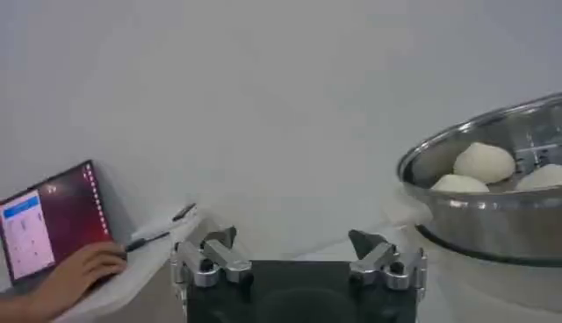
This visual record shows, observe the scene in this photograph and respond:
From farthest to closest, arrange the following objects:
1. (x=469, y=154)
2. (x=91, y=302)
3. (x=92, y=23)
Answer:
(x=92, y=23), (x=91, y=302), (x=469, y=154)

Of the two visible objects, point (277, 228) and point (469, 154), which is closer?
point (469, 154)

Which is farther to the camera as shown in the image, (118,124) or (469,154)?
(118,124)

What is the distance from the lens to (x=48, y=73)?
29.68 inches

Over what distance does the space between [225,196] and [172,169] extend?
156mm

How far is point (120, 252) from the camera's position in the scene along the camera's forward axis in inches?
22.91

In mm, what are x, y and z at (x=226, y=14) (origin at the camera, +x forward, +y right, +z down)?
(652, -120, -333)

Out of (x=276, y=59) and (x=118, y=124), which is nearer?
(x=276, y=59)

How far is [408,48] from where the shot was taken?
61.2 centimetres

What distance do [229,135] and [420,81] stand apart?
452 mm

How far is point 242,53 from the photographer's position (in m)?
0.667

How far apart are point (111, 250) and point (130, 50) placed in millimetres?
471

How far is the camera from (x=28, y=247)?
83.0 cm

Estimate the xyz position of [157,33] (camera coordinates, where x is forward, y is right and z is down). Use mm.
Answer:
(686, -289, -305)

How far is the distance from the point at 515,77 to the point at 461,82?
103mm

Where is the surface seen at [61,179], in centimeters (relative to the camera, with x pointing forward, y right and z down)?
(79.6, -60.2, 4.9)

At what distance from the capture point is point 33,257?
82.5 cm

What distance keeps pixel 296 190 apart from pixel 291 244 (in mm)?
150

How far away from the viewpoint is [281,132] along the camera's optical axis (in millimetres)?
696

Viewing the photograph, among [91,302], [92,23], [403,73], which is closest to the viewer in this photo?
[91,302]

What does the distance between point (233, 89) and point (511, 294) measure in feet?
1.998

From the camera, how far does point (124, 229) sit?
0.828 metres

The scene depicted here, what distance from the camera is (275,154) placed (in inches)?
28.02
